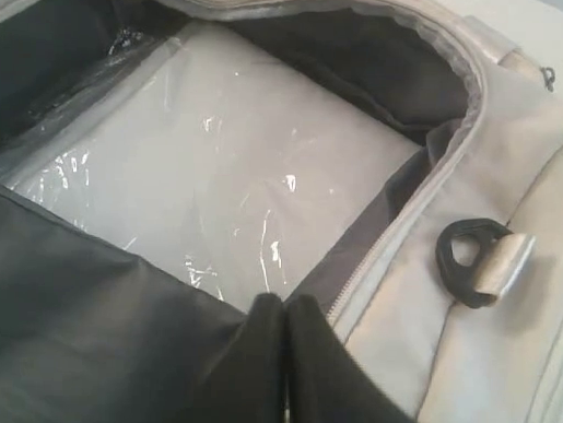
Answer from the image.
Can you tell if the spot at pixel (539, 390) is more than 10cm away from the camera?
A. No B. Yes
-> B.
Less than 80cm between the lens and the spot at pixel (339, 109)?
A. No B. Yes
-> B.
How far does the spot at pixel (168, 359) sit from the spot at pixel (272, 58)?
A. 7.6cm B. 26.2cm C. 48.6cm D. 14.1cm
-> B.
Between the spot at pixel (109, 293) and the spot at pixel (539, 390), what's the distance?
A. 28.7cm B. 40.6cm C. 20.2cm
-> C.
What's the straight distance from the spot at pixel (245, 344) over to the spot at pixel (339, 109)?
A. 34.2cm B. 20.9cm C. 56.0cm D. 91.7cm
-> A.
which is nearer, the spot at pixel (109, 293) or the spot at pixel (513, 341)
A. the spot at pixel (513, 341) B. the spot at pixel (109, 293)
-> A.
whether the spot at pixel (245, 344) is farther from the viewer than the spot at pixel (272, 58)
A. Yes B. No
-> B.
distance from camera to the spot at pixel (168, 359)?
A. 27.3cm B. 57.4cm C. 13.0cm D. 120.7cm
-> A.
